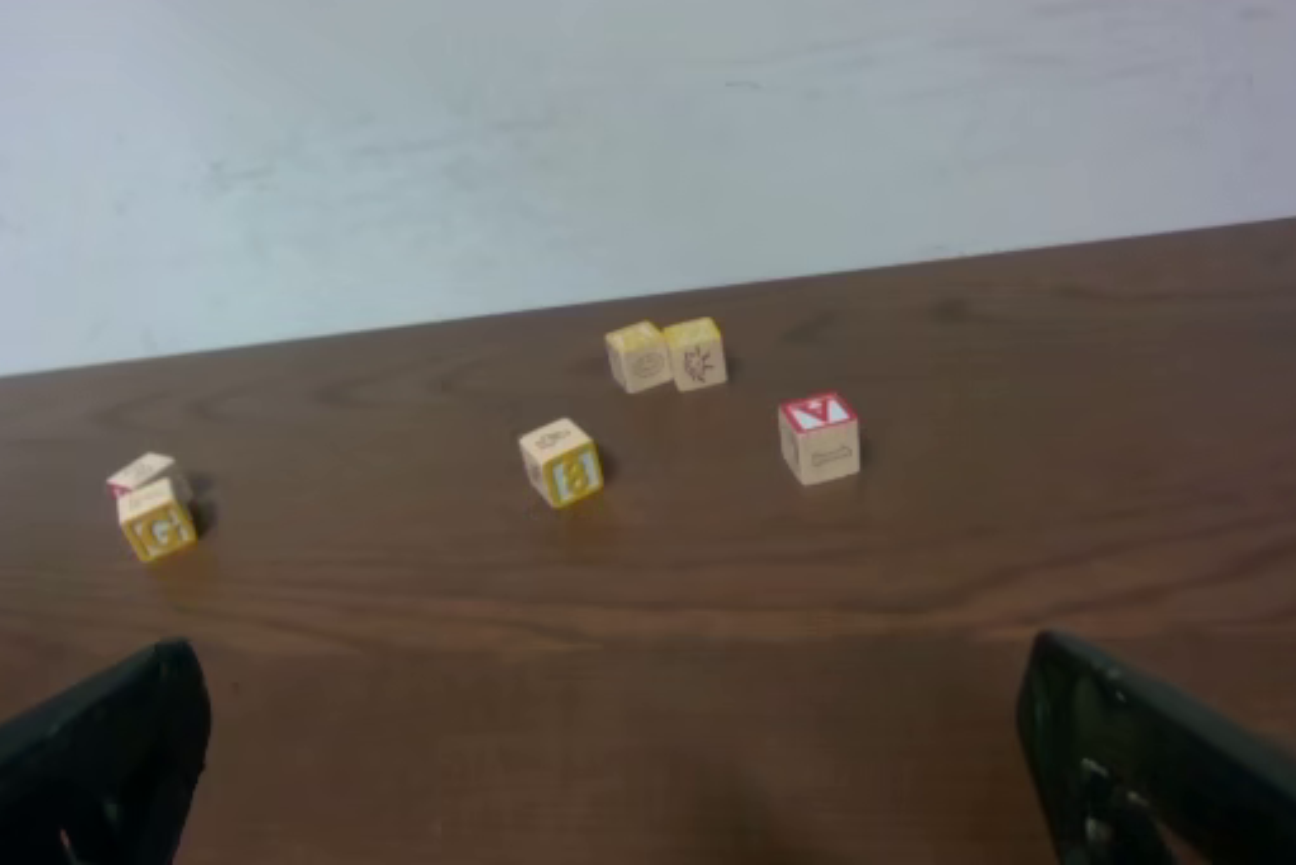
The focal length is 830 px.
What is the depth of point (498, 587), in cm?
37.2
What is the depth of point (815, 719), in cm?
27.9
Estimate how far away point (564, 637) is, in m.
0.336
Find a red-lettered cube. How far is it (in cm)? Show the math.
Location: (820, 435)
Opposite edges: (812, 398), (828, 480)
Apparent size = sqrt((828 - 812)**2 + (480 - 398)**2) = 84 px
Real size ~ 3.9 cm
Depth = focal length * real size / apparent size = 830 * 3.9 / 84 = 38.5 cm
